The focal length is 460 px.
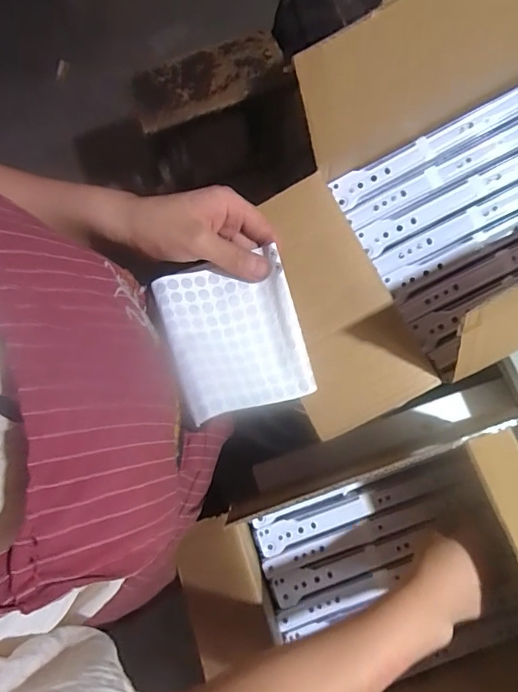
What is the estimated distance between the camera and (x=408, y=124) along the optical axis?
1.556 ft

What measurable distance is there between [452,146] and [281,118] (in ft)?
2.392

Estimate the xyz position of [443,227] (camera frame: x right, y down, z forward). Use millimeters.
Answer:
(195, -125, 487)

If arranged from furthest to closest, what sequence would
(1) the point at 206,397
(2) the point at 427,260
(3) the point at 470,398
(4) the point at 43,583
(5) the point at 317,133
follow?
(3) the point at 470,398, (2) the point at 427,260, (5) the point at 317,133, (1) the point at 206,397, (4) the point at 43,583

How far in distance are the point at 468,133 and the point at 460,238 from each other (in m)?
0.110

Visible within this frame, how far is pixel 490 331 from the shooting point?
1.197ft

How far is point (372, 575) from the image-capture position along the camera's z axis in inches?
21.15

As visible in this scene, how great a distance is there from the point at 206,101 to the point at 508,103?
715 mm

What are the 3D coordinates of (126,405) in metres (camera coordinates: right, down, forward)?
(-0.079, 0.035, 0.275)

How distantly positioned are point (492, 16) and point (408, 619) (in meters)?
0.526

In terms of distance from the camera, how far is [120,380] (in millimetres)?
280

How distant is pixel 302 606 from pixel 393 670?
0.556ft

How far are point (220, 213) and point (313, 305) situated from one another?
0.134 meters

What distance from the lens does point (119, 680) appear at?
0.275 m

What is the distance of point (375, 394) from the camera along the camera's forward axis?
0.435m

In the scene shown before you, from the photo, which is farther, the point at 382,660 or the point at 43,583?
the point at 382,660

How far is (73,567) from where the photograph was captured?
0.693 ft

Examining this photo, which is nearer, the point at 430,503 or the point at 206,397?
the point at 206,397

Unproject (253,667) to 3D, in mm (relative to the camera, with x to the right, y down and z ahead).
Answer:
(-5, 253, 362)

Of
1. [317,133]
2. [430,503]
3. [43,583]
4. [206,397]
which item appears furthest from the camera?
[430,503]

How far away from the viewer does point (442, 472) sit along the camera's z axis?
1.785 ft

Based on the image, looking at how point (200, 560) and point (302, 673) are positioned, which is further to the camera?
point (200, 560)

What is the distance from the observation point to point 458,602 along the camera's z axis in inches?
16.63
